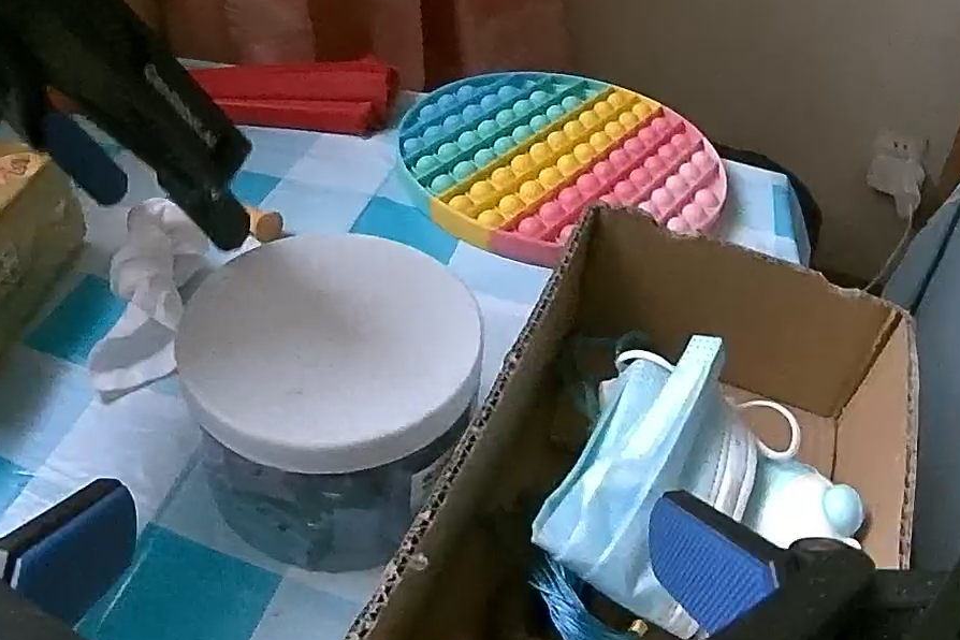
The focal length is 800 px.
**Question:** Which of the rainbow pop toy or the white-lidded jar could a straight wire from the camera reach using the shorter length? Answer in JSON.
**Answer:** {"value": "the white-lidded jar"}

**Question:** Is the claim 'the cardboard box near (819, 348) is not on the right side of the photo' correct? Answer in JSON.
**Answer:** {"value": "no"}

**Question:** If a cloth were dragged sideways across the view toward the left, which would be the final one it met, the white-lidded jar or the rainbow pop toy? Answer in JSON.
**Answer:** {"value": "the white-lidded jar"}

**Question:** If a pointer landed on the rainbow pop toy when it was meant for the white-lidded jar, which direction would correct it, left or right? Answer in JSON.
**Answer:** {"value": "left"}

